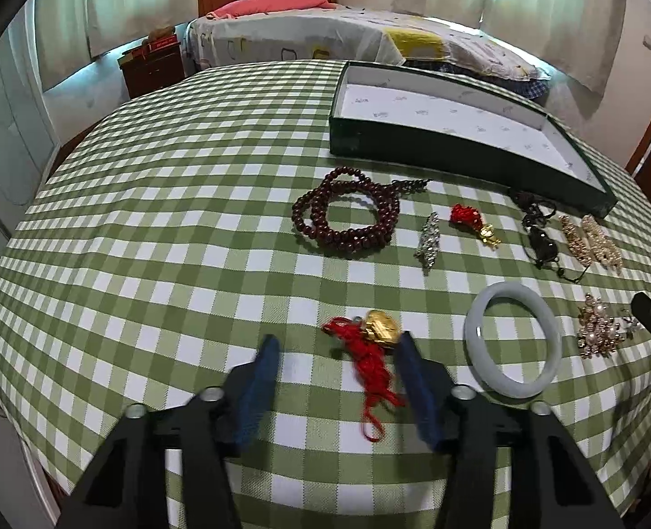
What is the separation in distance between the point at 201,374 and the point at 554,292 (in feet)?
0.737

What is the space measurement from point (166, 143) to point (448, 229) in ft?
0.938

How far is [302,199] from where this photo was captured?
17.3 cm

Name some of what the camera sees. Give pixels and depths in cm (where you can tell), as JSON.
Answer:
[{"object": "pale jade bangle", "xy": [512, 344]}, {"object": "dark red bead bracelet", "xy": [345, 216]}, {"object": "pearl brooch", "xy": [600, 325]}, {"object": "gold charm", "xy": [375, 335], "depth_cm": 12.3}, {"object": "silver brooch", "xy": [428, 240], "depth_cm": 15.4}, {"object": "dark green tray", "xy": [429, 144], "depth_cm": 19.0}]

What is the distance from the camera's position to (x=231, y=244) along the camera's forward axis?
16.1cm

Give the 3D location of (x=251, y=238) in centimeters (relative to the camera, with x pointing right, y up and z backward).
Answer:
(-4.5, 1.6, -16.4)

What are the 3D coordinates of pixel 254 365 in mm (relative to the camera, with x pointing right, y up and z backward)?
(-25, -35, -90)

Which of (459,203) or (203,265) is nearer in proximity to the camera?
(203,265)

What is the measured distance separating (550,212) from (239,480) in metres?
0.306

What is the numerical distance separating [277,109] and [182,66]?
1.987 meters

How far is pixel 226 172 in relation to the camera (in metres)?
0.204

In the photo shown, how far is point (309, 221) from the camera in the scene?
0.172 meters

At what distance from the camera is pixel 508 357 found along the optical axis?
120 millimetres

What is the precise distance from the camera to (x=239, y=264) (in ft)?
0.502

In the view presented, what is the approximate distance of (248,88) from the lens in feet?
1.071

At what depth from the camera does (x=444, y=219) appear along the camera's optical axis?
17.7 centimetres

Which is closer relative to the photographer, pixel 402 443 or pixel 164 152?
pixel 402 443

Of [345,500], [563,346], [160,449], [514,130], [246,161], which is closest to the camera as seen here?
[160,449]
